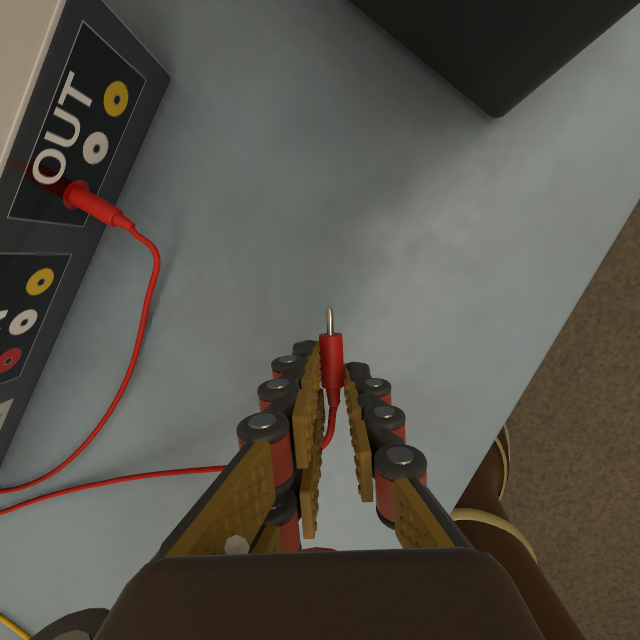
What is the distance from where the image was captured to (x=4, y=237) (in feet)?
0.595

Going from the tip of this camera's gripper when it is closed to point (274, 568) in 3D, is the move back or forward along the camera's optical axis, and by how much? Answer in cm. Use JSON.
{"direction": "back", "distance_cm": 13.7}

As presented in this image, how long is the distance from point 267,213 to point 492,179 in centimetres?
15.6

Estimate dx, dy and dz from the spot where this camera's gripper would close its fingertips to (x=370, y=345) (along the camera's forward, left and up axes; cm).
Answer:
(9.8, -3.2, 1.6)

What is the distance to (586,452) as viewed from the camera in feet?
3.829

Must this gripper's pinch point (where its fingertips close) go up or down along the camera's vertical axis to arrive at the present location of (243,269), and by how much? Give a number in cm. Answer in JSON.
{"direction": "up", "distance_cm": 7.3}

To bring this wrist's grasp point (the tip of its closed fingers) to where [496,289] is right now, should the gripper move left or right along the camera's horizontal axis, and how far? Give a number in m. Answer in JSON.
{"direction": "right", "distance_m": 0.120}

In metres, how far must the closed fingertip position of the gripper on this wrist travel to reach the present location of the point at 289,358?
0.031

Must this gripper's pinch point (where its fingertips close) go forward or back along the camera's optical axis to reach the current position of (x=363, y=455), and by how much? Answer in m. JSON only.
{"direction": "back", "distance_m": 0.060}

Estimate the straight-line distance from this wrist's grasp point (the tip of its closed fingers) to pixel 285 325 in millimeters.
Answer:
108

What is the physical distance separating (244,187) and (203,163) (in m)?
0.033

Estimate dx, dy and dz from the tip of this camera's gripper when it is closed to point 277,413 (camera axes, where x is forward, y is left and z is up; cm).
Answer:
(-6.1, 1.9, 0.8)

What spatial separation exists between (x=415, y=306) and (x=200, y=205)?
17.1cm

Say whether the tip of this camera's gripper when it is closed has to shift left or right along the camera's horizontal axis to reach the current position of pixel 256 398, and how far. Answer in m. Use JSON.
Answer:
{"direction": "left", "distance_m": 0.056}

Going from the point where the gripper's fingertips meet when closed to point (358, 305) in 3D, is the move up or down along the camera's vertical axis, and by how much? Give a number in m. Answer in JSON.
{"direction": "up", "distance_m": 0.046}

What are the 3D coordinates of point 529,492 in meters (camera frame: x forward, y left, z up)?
(1.201, -0.717, -0.590)

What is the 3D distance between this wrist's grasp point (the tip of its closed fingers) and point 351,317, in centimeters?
10.3

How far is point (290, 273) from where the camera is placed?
0.256 metres

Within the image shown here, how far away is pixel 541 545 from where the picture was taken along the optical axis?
123.5cm

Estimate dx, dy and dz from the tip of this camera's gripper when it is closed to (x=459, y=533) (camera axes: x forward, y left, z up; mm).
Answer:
(-86, -25, -12)
